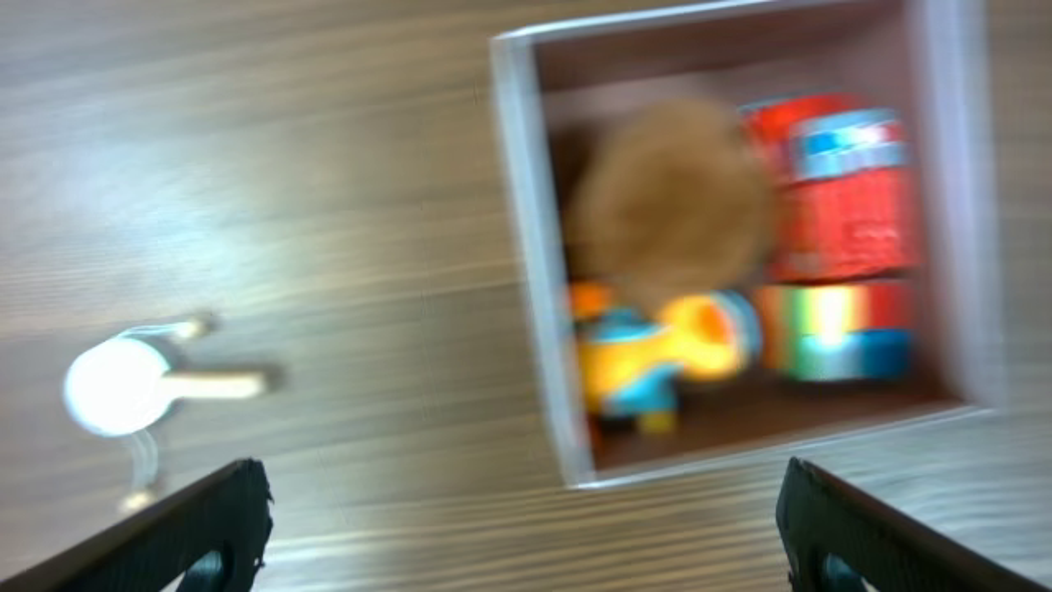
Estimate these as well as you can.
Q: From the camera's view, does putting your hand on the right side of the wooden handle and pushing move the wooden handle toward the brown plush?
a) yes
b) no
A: b
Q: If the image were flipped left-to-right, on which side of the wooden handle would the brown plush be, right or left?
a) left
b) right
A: a
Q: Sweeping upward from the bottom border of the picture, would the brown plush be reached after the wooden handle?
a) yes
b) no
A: a
